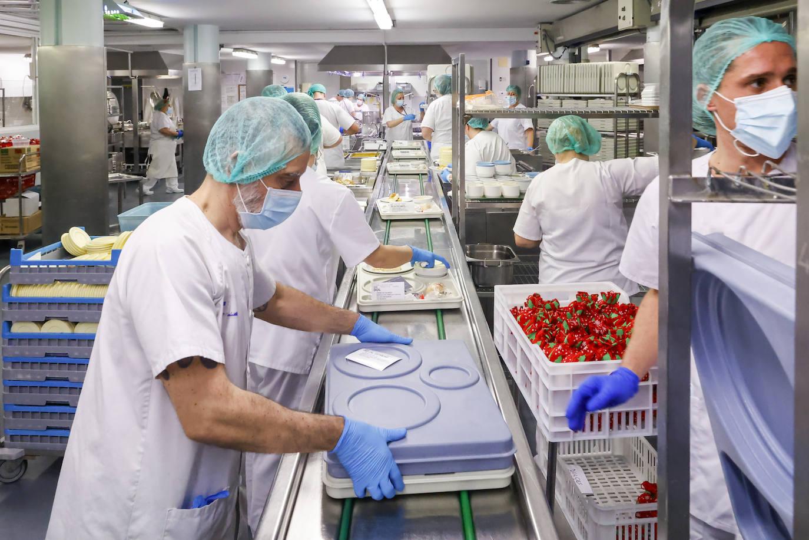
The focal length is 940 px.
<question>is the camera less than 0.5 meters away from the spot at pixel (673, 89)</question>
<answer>No.</answer>
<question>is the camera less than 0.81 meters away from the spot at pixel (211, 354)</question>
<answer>No.</answer>
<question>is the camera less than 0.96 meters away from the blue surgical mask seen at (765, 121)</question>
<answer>No.</answer>
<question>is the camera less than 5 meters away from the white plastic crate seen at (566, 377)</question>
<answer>Yes.</answer>
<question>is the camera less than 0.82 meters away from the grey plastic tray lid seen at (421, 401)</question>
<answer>No.</answer>
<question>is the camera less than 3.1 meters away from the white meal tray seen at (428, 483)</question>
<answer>Yes.</answer>
